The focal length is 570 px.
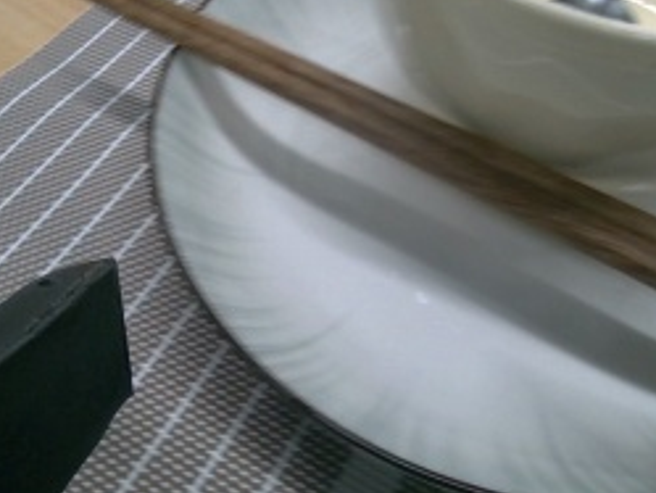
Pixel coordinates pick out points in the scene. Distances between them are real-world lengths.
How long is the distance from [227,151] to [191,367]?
5.4 centimetres

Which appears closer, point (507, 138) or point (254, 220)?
point (507, 138)

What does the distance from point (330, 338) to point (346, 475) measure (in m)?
0.028

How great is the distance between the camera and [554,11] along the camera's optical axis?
0.081 m

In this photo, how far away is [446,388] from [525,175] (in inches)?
1.83

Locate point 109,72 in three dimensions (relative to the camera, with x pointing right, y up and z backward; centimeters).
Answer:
(-7.0, 5.6, -18.5)

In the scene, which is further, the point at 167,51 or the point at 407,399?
the point at 167,51

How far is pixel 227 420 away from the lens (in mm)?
126

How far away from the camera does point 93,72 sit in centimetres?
18.5

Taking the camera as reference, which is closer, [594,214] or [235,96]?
[594,214]

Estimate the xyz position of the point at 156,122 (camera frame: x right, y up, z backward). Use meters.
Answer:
(-0.038, 0.027, -0.128)

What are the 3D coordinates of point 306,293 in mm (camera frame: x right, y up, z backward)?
(-5, -11, -130)

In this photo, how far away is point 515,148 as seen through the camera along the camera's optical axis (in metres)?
0.116

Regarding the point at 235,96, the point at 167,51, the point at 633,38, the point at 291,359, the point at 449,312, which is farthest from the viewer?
the point at 167,51

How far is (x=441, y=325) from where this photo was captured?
5.02 inches

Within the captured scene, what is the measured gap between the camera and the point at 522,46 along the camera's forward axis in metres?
0.090

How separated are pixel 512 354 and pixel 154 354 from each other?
8.1cm

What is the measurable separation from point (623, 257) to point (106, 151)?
0.452ft

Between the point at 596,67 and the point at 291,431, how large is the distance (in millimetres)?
92

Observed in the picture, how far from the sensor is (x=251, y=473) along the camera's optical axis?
12.0 centimetres

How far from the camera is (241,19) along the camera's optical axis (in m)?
0.157

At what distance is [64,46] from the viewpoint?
19.2cm

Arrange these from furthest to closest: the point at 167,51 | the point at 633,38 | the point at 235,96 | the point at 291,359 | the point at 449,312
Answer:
1. the point at 167,51
2. the point at 235,96
3. the point at 449,312
4. the point at 291,359
5. the point at 633,38
